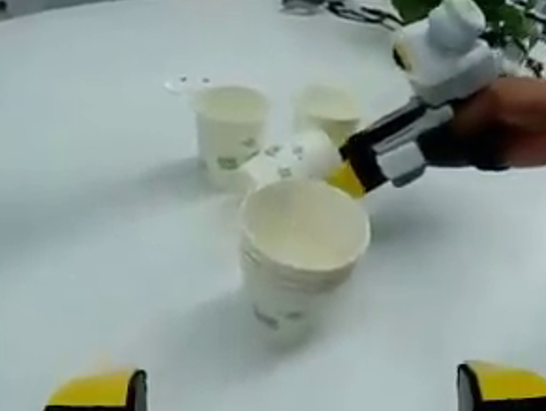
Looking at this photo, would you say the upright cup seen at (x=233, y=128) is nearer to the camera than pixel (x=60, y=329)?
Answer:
No
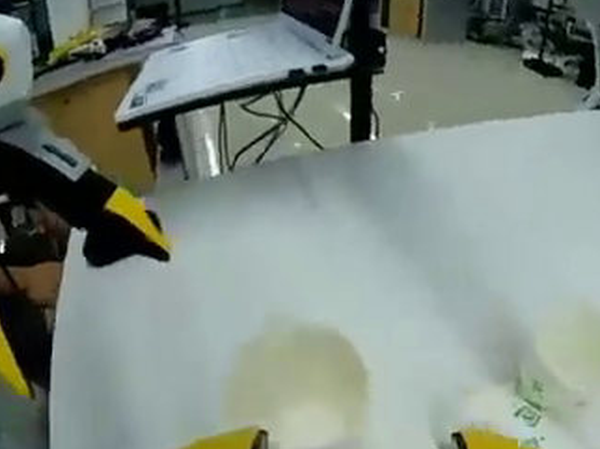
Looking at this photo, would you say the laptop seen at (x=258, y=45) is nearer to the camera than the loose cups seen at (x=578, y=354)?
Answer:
No
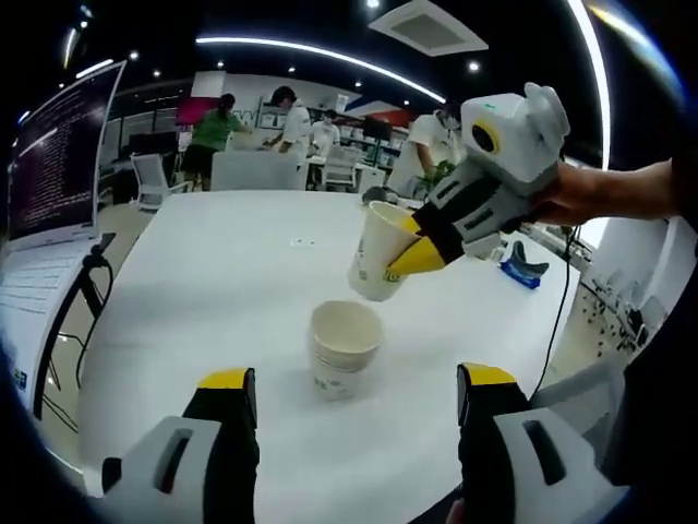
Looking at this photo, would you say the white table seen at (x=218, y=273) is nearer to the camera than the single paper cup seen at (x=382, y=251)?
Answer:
No
